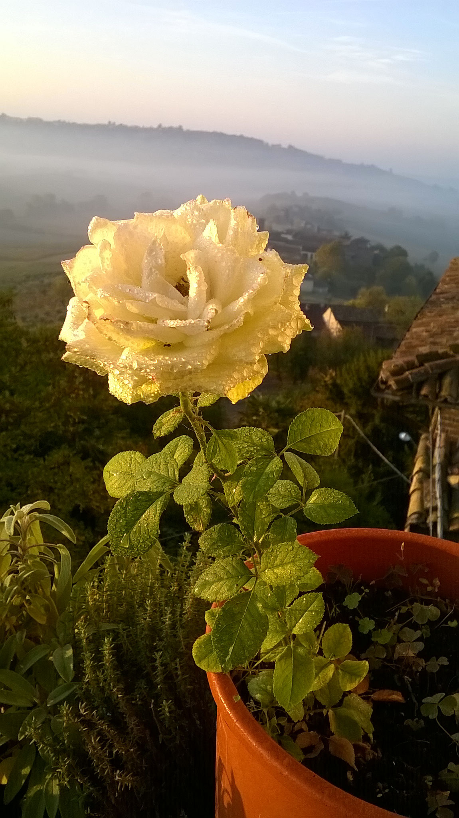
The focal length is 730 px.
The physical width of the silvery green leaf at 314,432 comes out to 0.024 m.
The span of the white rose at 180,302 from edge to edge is 0.097 m.
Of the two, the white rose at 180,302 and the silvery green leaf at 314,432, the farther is the silvery green leaf.
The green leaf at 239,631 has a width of 0.025 m.
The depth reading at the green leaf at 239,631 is 0.360 m.
